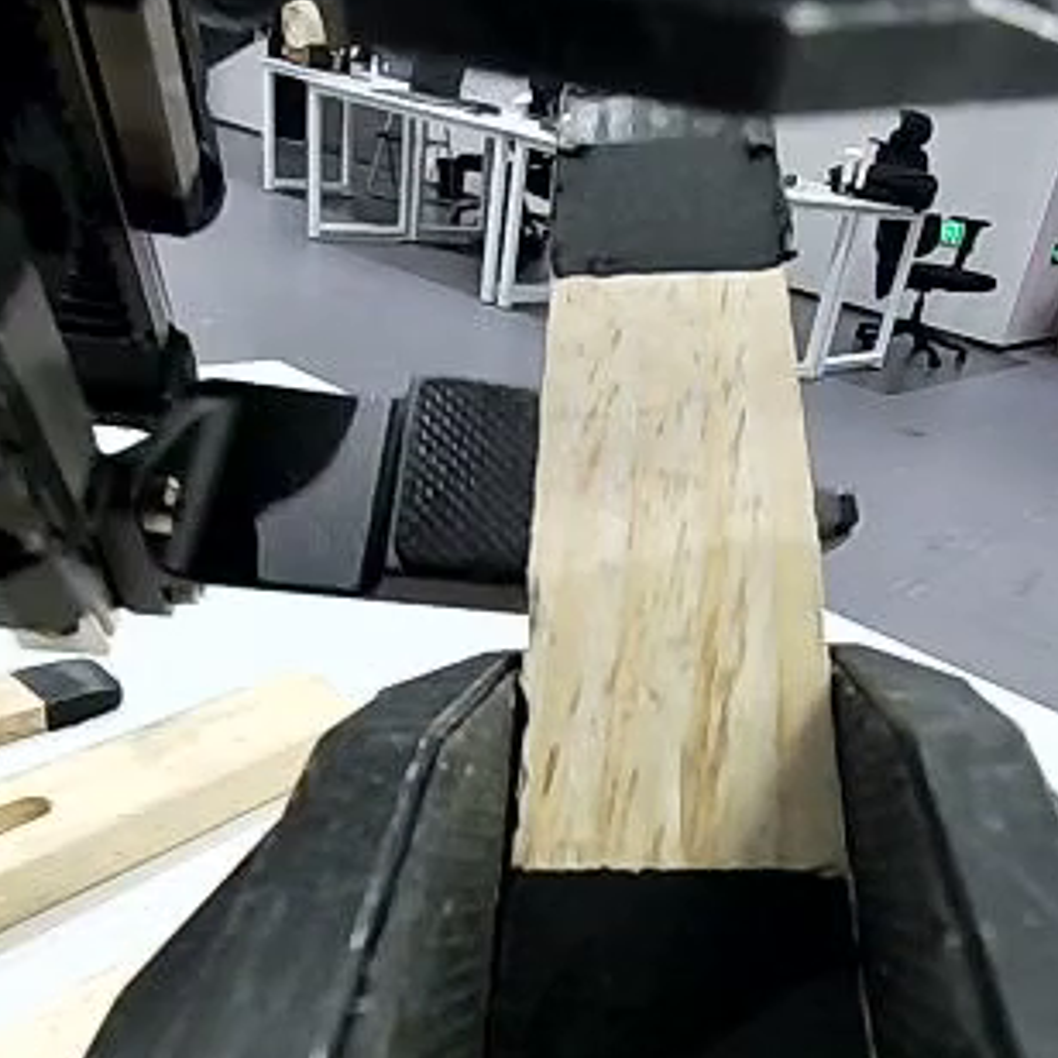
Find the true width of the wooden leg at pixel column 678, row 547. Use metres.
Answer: 0.027 meters
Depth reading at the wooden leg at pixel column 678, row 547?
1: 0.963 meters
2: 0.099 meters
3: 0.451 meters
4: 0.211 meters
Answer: 2
